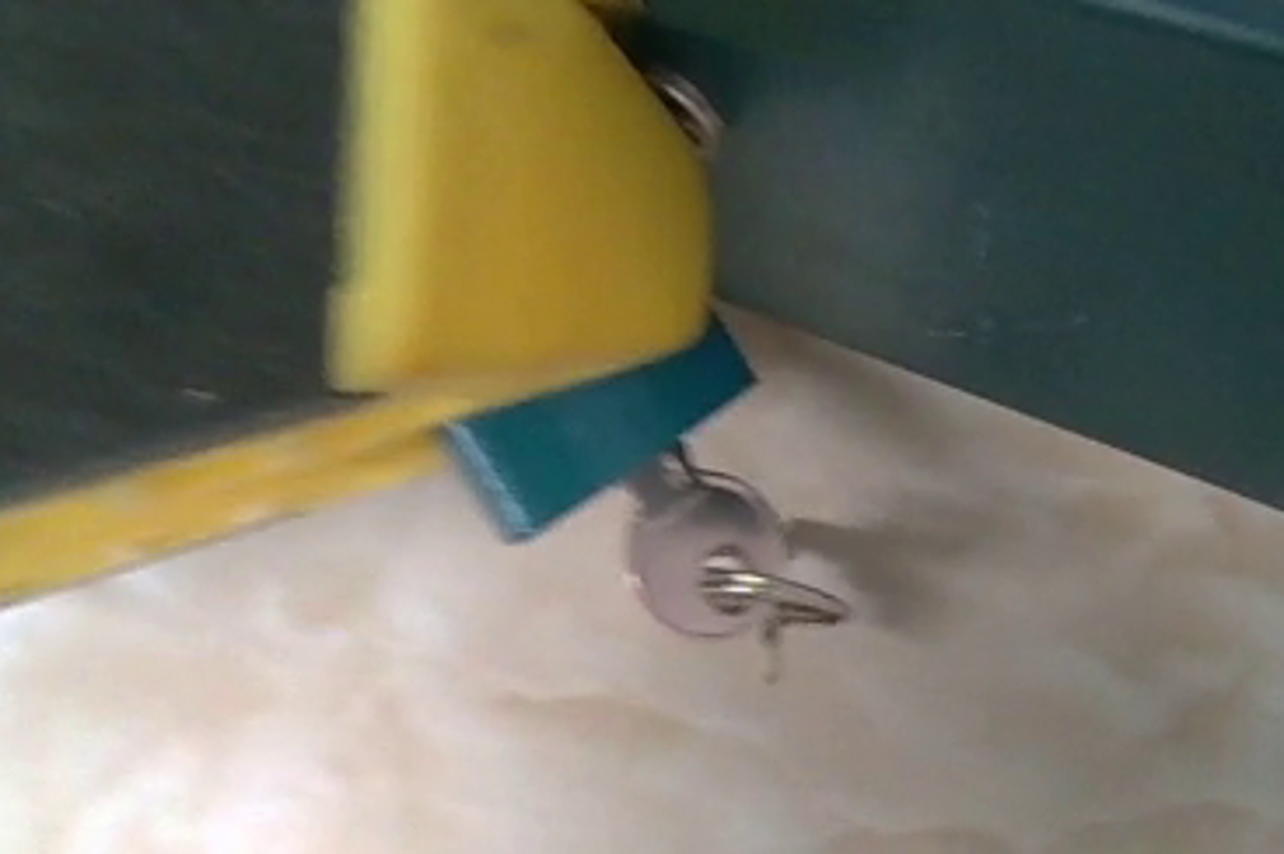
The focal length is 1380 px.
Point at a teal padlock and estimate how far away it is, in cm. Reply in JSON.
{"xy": [589, 446], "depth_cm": 10.6}
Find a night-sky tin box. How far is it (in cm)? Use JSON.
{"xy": [1138, 190], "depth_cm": 9.1}
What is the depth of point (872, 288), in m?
0.12
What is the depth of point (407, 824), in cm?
15.7
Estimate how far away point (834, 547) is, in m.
0.15
